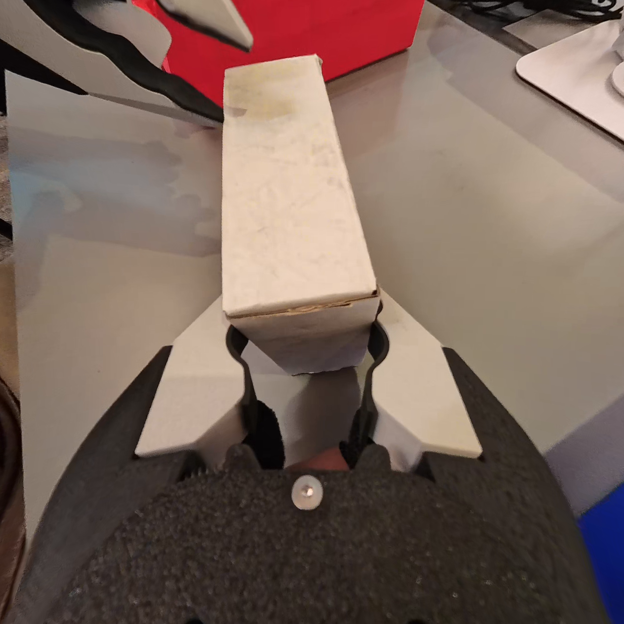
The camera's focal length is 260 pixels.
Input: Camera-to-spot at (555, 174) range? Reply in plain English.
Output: Seen from the camera, the spot at (555, 174) lies at a depth of 23.1cm.
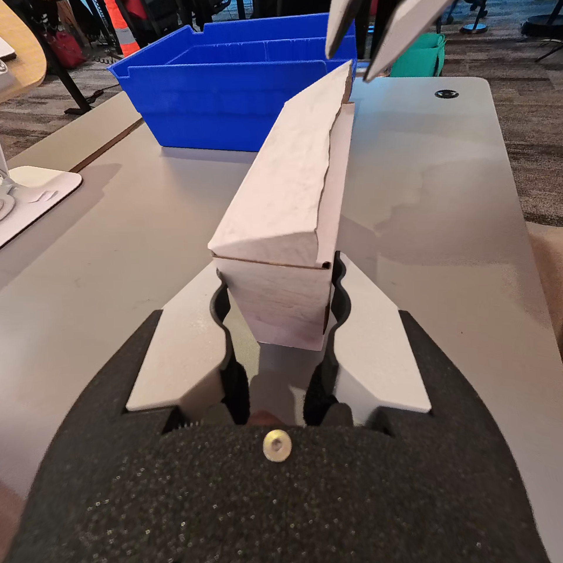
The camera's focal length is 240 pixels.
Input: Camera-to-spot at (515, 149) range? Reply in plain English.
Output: Seen from the camera, the spot at (515, 149) lies at a depth of 134.0cm.
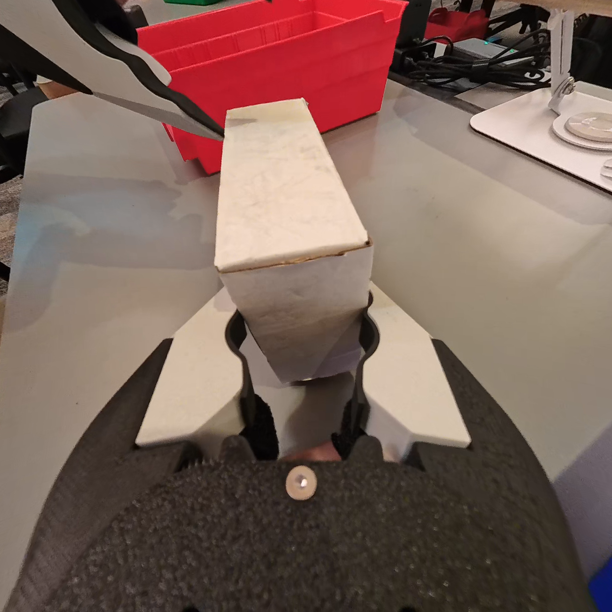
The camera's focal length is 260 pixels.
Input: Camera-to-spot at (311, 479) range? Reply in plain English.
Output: Seen from the camera, the spot at (311, 479) lies at a depth of 5.1cm.
